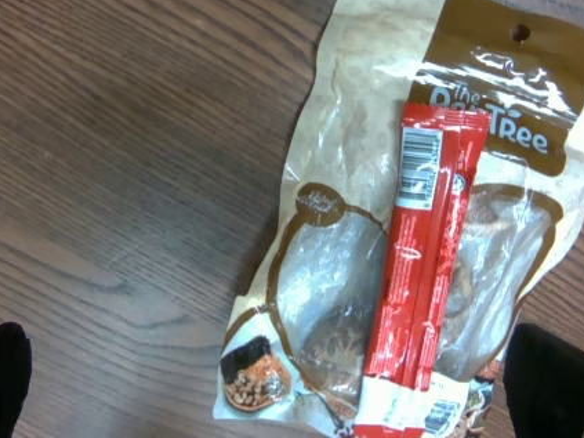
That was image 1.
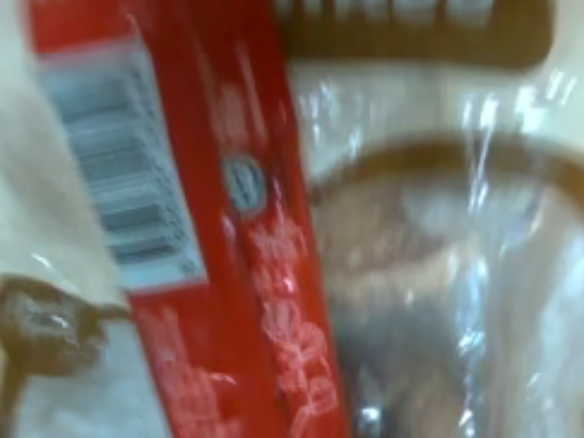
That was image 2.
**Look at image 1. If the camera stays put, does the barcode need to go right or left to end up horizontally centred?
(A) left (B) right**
(A)

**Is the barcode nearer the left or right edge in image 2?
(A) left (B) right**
(A)

